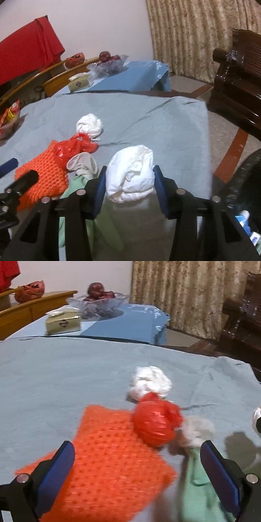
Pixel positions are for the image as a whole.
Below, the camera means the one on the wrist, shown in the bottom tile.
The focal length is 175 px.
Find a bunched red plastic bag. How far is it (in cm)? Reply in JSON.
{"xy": [156, 422], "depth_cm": 17.7}
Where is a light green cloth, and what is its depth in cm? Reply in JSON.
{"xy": [201, 500], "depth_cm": 14.8}
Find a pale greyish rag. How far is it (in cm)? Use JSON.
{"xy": [196, 429], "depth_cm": 18.3}
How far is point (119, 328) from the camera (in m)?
0.547
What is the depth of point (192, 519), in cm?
13.3
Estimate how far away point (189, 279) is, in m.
1.679
